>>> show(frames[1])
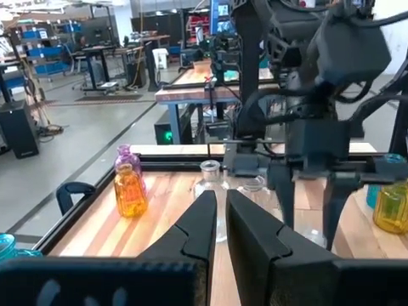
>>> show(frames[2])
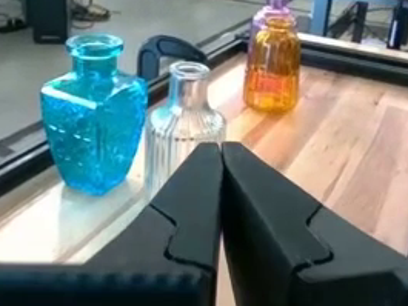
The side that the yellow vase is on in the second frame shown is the right.
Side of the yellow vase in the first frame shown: left.
